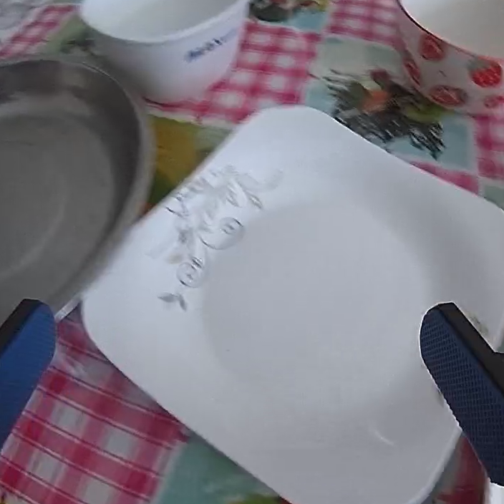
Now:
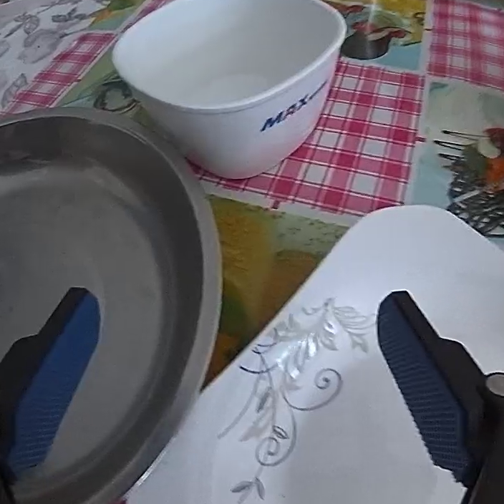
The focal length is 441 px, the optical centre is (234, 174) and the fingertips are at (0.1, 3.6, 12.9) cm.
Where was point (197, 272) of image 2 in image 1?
[137, 148]
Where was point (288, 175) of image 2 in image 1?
[208, 100]
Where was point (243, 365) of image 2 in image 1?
[167, 206]
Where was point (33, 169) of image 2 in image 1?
[13, 102]
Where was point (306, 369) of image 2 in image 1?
[215, 217]
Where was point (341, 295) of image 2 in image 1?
[240, 164]
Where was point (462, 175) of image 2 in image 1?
[345, 100]
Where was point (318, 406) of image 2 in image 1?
[226, 247]
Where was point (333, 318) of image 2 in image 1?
[234, 181]
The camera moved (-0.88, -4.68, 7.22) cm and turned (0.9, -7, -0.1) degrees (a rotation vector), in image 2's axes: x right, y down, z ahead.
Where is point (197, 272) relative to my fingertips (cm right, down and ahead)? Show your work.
Same point in image 1: (137, 148)
Lens distortion: small
Corrected for the turn = (137, 148) rotated by (-0.9, 7, 0.1) degrees = (192, 155)
Shift in y = 155 - 272 = -117 px
Pixels from centre = 155 - 174 = -19 px
Depth = (focal length * move down - pixels from centre * move ahead) / shift = (441 * (-4.68) - (-19) * 7.22) / (-117) = (-2063.88 - (-137.18)) / (-117) = -1926.7 / (-117) = 16.5 cm
Right of the camera = (x - centre x) * depth / focal length = (197 - 234) * 16.5 / 441 = -1.4 cm
Down from the camera = (y - centre y) * depth / focal length = (272 - 174) * 16.5 / 441 = 3.7 cm
From the fingertips = (right, down, depth) - fingertips = (-1.4, 3.7, 16.5) - (0.1, 3.6, 12.9) = (-1.5, 0.1, 3.6) cm
Would the fingertips close on that exact spot? no
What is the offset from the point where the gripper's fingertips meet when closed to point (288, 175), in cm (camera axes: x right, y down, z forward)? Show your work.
Same point in image 1: (208, 100)
Lens distortion: small
Corrected for the turn = (208, 100) rotated by (-0.9, 7, 0.1) degrees = (262, 107)
Shift in y = 107 - 175 = -68 px
Pixels from centre = 107 - 174 = -67 px
Depth = (focal length * move down - pixels from centre * move ahead) / shift = (441 * (-4.68) - (-67) * 7.22) / (-68) = (-2063.88 - (-483.74)) / (-68) = -1580.14 / (-68) = 23.2 cm
Right of the camera = (x - centre x) * depth / focal length = (288 - 234) * 23.2 / 441 = 2.8 cm
Down from the camera = (y - centre y) * depth / focal length = (175 - 174) * 23.2 / 441 = 0.1 cm
From the fingertips = (right, down, depth) - fingertips = (2.8, 0.1, 23.2) - (0.1, 3.6, 12.9) = (2.7, -3.5, 10.3) cm
Would the fingertips close on that exact spot? no
